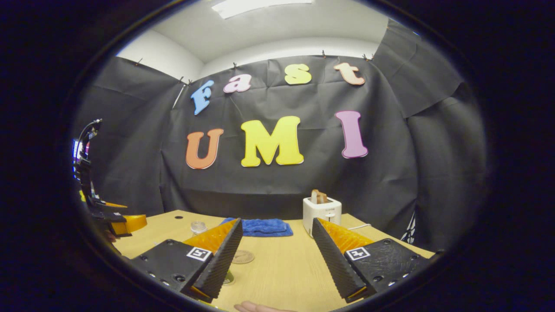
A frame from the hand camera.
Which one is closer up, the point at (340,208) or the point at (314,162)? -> the point at (340,208)
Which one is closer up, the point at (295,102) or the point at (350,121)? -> the point at (350,121)
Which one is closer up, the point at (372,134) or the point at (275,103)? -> the point at (372,134)
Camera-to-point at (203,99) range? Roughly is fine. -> 102 centimetres
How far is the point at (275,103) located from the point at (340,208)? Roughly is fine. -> 77 centimetres
